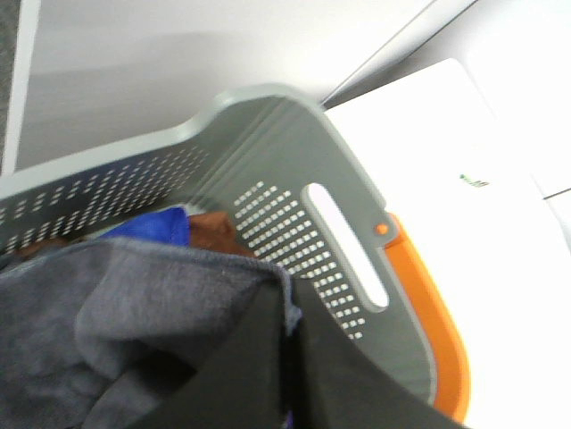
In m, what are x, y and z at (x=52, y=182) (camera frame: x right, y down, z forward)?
(-0.125, -0.006, 0.240)

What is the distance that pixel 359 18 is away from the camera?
0.494m

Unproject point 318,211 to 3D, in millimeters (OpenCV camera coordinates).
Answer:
(29, 14, 371)

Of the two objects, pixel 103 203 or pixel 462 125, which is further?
pixel 462 125

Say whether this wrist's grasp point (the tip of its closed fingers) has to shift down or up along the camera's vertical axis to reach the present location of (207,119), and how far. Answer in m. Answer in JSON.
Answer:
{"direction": "up", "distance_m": 0.081}

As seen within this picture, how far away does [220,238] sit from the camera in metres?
0.394

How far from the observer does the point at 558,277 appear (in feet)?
2.661

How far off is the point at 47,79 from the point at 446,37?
0.823 metres

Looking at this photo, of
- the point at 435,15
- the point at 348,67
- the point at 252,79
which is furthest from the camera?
the point at 435,15

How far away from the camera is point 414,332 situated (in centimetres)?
33.3

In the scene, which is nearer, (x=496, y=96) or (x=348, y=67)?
(x=348, y=67)

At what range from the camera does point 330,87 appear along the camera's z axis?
682 mm

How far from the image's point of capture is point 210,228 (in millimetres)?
398

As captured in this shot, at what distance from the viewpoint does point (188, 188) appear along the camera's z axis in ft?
1.339

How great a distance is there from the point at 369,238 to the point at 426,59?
0.745m

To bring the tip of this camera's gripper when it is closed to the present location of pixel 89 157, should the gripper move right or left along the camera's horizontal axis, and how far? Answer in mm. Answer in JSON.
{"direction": "left", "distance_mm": 110}

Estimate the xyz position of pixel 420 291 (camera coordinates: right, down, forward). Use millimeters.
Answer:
(101, 71, 326)

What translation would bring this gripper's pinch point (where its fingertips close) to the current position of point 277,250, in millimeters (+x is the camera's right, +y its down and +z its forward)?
(-6, 21, 292)

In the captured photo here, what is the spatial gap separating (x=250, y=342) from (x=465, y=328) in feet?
2.029

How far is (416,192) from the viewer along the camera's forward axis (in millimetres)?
675

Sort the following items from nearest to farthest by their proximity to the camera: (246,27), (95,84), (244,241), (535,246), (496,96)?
(95,84) < (246,27) < (244,241) < (535,246) < (496,96)

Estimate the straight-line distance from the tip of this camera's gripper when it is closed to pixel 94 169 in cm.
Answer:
18.0

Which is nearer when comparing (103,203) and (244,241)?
(103,203)

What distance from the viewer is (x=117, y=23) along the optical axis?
0.298 metres

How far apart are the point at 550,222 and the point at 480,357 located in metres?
0.391

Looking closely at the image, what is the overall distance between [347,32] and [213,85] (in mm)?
176

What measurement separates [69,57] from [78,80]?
0.104 feet
